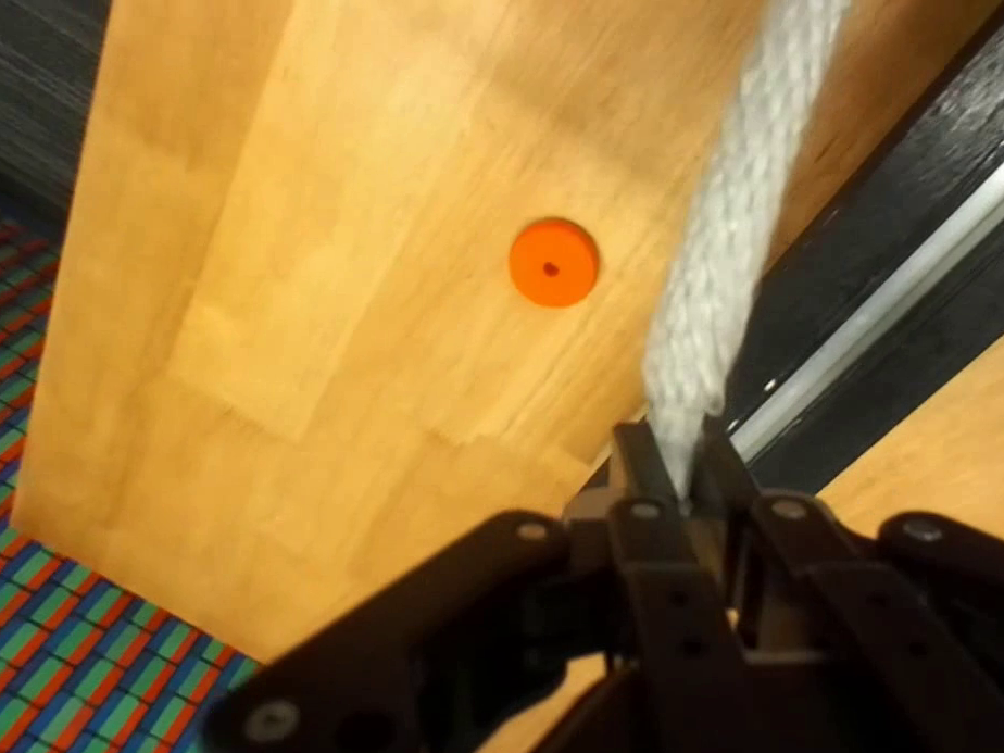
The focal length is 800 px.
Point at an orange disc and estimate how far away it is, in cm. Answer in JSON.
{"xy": [553, 256], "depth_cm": 32.4}
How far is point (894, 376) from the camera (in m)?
0.27
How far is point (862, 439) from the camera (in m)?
0.28
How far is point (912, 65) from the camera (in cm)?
26.5
